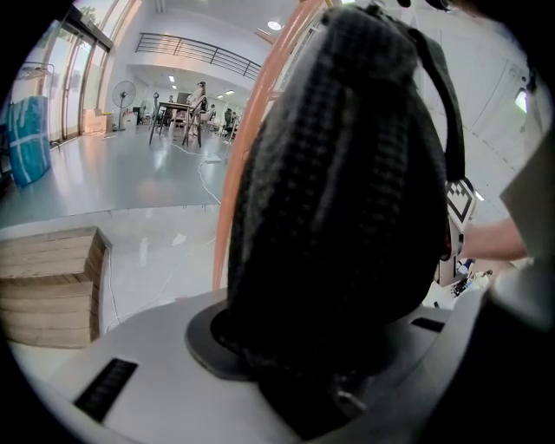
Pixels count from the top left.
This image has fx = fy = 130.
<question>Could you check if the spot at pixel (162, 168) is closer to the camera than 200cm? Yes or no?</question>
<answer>yes</answer>
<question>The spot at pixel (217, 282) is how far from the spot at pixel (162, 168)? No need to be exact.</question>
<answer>about 155cm</answer>
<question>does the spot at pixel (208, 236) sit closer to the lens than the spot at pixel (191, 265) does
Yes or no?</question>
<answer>no</answer>
